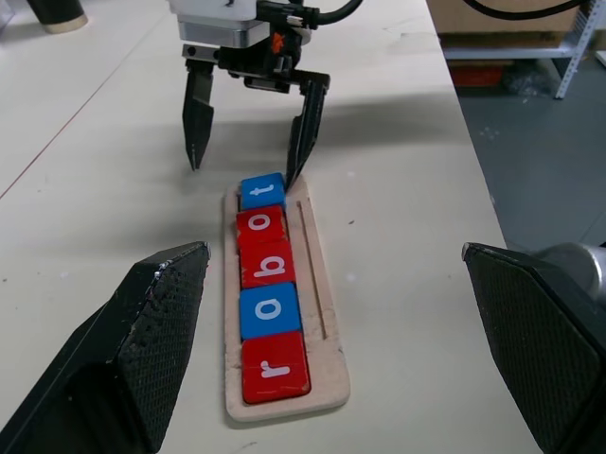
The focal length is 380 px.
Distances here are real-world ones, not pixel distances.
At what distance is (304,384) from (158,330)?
123 millimetres

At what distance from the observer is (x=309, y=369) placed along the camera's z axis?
0.606 feet

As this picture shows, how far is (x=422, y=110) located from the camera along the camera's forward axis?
346 millimetres

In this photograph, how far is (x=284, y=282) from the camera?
0.215 meters

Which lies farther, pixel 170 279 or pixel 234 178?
pixel 234 178

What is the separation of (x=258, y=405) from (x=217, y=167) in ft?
0.632

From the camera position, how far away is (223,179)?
0.295 m

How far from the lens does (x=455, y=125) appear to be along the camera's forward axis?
1.071 feet

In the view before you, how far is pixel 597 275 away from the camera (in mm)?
305

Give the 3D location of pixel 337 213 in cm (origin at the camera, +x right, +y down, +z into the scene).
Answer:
(2.5, -1.1, 26.2)

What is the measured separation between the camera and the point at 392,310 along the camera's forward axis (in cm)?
20.8

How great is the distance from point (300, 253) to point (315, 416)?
97mm

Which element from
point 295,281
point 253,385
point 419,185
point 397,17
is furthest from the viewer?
point 397,17

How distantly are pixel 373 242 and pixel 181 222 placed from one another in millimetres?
136

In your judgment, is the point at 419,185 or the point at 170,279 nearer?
the point at 170,279

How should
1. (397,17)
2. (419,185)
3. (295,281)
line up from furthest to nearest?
(397,17) → (419,185) → (295,281)

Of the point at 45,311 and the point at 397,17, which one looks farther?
the point at 397,17

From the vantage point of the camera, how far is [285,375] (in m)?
0.179

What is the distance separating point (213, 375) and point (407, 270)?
125 mm

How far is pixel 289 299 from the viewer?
8.14 inches

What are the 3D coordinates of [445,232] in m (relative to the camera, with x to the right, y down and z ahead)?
(0.095, 0.002, 0.245)

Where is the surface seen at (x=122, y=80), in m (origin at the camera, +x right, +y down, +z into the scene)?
(-0.209, -0.175, 0.435)

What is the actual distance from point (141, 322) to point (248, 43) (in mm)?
186
